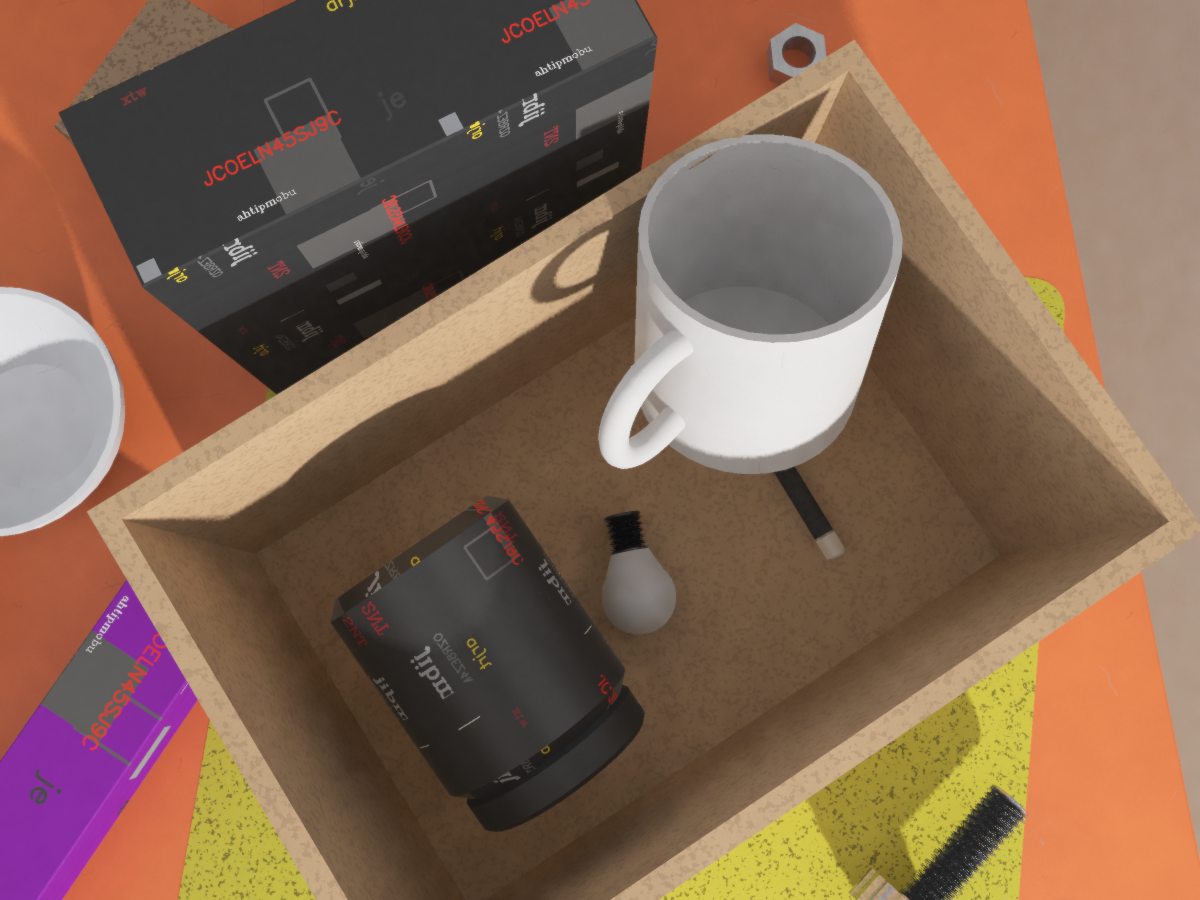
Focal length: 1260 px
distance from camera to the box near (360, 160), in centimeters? 38.0
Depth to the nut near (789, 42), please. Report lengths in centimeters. 60.3
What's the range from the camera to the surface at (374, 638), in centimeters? 44.6
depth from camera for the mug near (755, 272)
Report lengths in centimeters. 48.7
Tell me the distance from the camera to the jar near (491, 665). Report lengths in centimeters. 43.9
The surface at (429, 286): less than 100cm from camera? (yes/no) Yes
